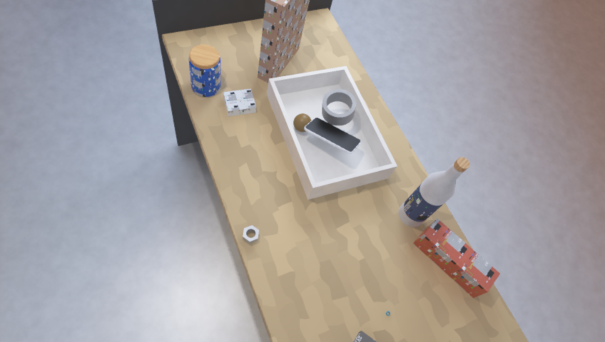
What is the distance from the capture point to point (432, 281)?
3.618ft

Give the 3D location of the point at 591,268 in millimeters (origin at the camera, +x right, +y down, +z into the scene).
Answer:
(1395, 474, 2003)

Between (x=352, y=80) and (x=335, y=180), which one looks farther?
(x=352, y=80)

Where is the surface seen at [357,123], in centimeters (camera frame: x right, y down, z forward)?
(17.5, -15.0, 131.4)

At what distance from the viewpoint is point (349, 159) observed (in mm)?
1243

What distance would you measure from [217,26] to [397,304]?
3.468ft

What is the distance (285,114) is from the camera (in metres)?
1.194

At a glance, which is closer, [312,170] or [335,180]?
[335,180]

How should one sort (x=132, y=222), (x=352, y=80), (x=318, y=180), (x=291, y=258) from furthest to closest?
(x=132, y=222) → (x=352, y=80) → (x=318, y=180) → (x=291, y=258)

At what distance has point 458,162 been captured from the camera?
36.58 inches

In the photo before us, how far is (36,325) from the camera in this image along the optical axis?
1502mm

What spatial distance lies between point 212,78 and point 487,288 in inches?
36.76

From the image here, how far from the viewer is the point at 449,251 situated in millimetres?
1074

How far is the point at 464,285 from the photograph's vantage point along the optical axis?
109.1 centimetres

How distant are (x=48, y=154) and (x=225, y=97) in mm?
1065

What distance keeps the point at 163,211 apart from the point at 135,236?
150 millimetres

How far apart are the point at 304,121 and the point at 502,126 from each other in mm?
1609

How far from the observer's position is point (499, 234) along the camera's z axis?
6.594 ft

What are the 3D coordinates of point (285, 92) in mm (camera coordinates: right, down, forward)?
(-53, -250, 1317)

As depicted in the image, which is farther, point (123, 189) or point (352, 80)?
point (123, 189)

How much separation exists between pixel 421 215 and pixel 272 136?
0.482 m

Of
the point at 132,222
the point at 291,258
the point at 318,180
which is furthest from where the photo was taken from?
the point at 132,222

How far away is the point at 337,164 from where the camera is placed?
4.025 ft
